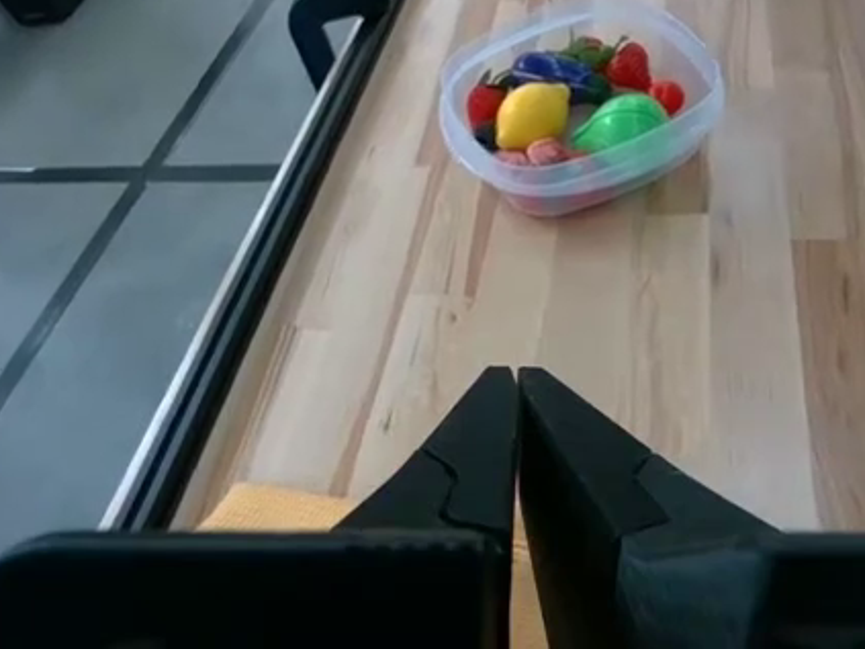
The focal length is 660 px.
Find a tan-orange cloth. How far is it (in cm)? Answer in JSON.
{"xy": [258, 508], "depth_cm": 33.6}
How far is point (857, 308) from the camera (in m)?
0.344
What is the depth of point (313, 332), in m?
0.416
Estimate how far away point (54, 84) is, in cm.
264.8
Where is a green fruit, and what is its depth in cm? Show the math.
Pixel: (630, 115)
Edges: (574, 143), (658, 100)
Size in pixels = √((658 − 574)² + (143 − 100)²) = 94 px
Physical size ≈ 5.7 cm
Depth = focal length × physical size ÷ size in pixels = 660 × 5.7 ÷ 94 = 40.0 cm
